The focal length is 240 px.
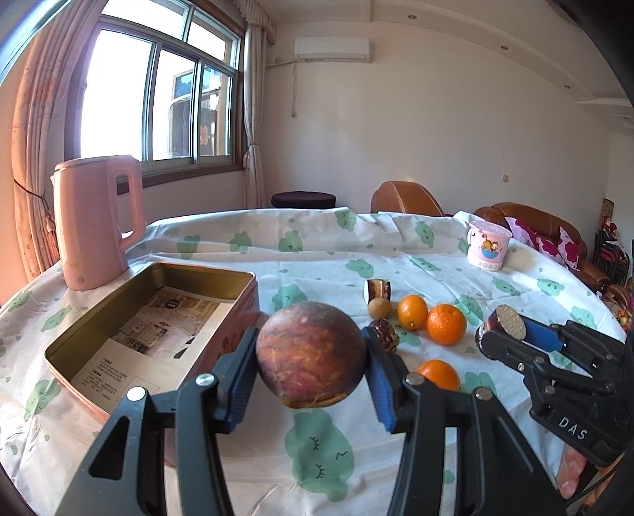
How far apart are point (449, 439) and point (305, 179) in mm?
2569

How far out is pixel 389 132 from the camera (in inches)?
82.53

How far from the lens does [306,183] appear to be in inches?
96.80

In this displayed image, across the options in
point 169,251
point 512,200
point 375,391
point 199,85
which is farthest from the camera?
point 512,200

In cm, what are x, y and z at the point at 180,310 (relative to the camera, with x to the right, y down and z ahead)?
(-15.2, 4.5, 25.4)

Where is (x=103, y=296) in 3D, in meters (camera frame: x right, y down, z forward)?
(-0.312, 0.037, 0.264)

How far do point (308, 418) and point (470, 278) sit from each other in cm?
36.7

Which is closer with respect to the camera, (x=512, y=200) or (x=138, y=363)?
(x=138, y=363)

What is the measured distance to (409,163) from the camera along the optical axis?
2188mm

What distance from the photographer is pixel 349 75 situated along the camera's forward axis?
6.221 feet

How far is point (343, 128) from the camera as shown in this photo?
7.105ft

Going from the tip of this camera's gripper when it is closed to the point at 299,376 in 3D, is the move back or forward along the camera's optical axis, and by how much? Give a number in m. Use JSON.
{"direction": "back", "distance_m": 0.049}

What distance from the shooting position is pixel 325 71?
1913 mm

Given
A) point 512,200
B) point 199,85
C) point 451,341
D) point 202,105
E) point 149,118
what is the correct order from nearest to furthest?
point 451,341 → point 149,118 → point 199,85 → point 202,105 → point 512,200

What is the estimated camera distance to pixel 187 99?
1.310 metres

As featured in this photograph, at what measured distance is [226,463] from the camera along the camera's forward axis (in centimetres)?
11.0

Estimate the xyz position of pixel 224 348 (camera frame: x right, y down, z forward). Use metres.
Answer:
(-0.067, 0.060, 0.176)

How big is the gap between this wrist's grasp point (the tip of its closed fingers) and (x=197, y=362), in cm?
7.7

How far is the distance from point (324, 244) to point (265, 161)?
232.6cm

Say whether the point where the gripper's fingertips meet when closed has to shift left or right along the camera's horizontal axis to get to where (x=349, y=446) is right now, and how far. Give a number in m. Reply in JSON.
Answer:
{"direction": "right", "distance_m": 0.026}

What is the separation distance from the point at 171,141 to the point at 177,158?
0.464ft

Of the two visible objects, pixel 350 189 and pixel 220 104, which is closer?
pixel 220 104

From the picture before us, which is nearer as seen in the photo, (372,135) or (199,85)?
(199,85)

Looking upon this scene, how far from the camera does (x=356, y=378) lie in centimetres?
8.7

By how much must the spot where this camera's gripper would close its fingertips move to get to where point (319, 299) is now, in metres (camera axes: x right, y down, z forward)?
(0.011, -0.001, 0.162)

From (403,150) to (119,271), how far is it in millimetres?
2557

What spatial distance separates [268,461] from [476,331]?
6.76 inches
